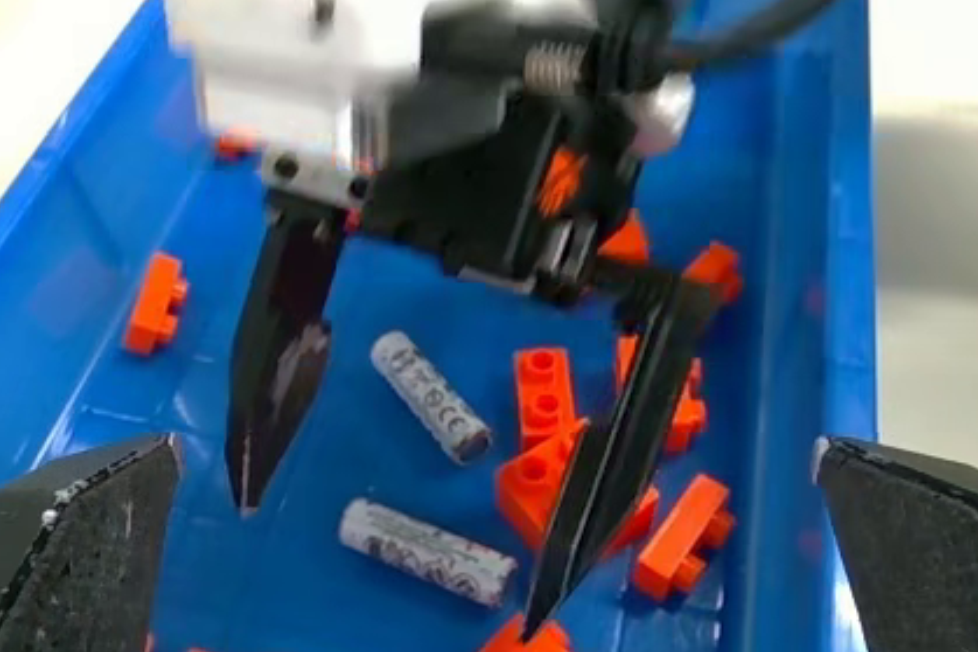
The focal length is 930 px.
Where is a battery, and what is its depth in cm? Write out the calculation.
Pixel: (381, 533)
Edges: (342, 516), (508, 585)
Apparent size = √((508 − 342)² + (585 − 516)²) = 180 px
Physical size ≈ 4.7 cm
Distance = focal length × physical size / apparent size = 930 × 4.7 / 180 = 24.3 cm
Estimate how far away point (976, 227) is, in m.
0.304
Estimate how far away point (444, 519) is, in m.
0.252
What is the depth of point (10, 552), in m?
0.069
